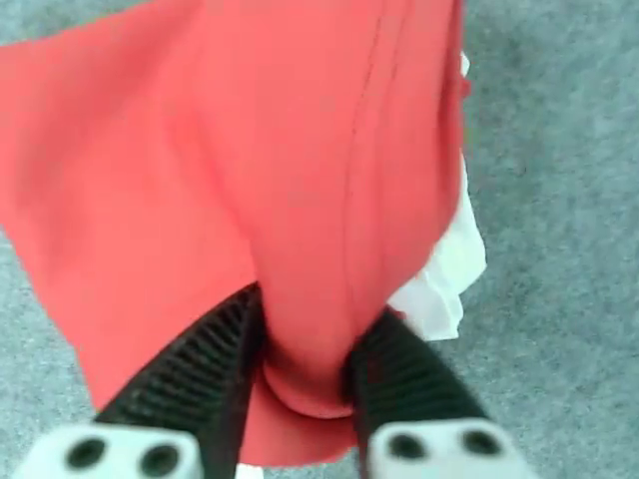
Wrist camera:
depth from camera for the point at 565,18
=> Somewhere near 0.170 m.
depth from camera for the point at 515,202
=> Somewhere near 0.190 m.
depth from camera for the point at 514,180
=> Somewhere near 0.188 m.
